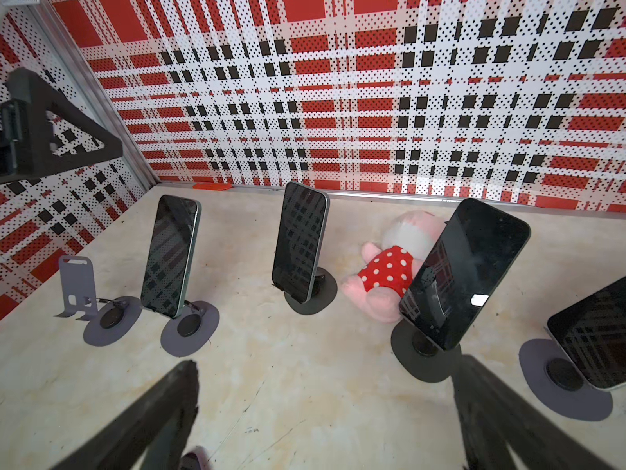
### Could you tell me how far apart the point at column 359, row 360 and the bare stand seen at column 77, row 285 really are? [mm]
414 mm

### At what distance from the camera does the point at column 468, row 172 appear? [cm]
53.0 cm

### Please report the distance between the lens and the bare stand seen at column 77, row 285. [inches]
15.7 in

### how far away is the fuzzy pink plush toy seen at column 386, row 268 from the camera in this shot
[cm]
35.4 cm

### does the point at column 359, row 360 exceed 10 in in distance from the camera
yes

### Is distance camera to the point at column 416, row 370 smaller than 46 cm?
yes

